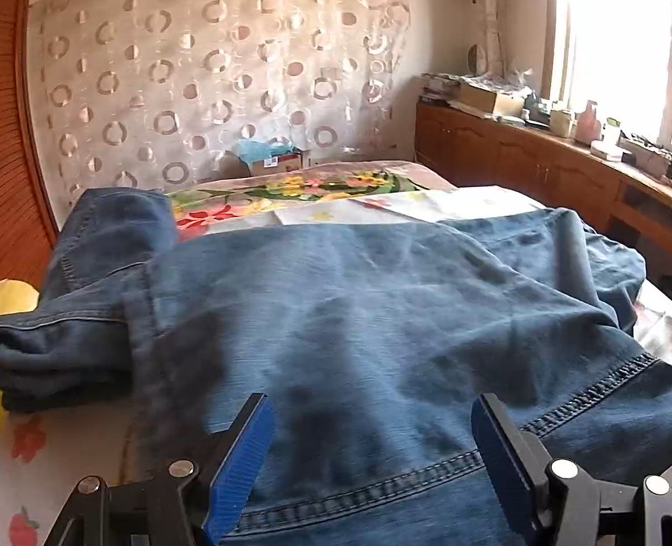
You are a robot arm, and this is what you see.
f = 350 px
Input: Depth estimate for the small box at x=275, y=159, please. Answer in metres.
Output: 1.81 m
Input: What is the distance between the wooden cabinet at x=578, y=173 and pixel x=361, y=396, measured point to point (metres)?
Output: 1.51 m
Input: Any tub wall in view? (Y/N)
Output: N
